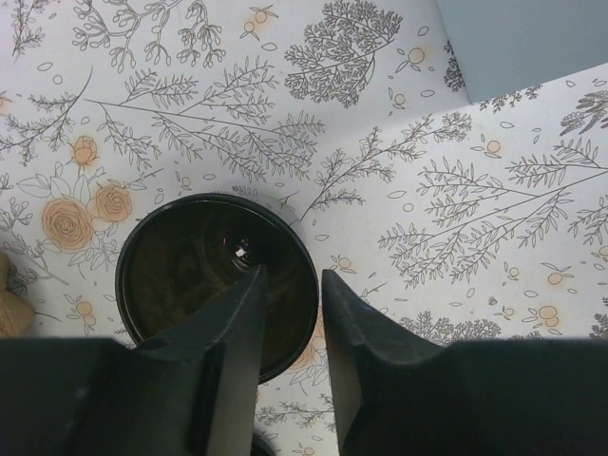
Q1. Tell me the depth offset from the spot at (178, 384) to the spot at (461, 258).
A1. 19.7 centimetres.

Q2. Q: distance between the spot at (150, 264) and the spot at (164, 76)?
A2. 13.0 centimetres.

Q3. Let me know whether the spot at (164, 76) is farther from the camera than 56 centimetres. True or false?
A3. False.

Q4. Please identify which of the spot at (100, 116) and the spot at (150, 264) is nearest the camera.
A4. The spot at (150, 264).

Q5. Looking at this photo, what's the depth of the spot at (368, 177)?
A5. 23.8 centimetres.

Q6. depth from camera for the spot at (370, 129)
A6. 23.1 centimetres.

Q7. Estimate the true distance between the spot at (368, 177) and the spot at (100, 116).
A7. 18.2 centimetres.

